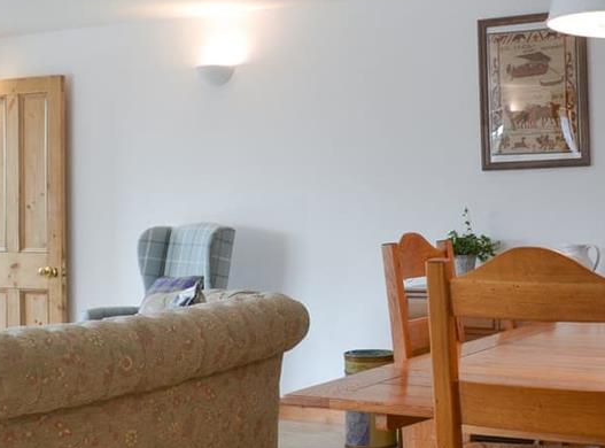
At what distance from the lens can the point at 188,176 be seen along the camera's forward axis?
6.49m

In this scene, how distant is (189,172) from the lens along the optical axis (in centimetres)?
648

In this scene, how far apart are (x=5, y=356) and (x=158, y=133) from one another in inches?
148

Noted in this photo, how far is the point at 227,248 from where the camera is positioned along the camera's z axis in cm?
596

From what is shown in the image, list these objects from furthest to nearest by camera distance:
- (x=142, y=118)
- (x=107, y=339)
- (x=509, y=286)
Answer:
(x=142, y=118) > (x=107, y=339) > (x=509, y=286)

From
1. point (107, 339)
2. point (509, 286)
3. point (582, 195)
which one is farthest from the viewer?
point (582, 195)

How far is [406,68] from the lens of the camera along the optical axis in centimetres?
575

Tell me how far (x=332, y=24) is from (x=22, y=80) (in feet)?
7.40

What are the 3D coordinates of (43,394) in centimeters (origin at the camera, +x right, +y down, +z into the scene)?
(-75, 49, 307)

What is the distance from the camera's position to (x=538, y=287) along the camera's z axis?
165 cm

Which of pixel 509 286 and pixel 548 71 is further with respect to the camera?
pixel 548 71

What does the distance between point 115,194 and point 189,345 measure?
11.0 ft

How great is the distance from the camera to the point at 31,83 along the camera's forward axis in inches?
273

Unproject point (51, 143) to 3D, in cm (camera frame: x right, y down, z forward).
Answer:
(-162, -52, 686)

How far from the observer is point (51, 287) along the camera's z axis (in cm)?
691

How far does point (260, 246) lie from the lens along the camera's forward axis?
621cm

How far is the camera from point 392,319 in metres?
2.91

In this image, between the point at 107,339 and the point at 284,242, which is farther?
the point at 284,242

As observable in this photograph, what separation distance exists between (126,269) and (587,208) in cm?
302

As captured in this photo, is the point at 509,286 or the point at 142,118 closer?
the point at 509,286

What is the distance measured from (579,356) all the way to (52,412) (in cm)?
162

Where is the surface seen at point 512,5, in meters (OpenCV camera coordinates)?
(1.11, -1.16, 5.44)

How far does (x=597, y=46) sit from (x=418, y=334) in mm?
2766
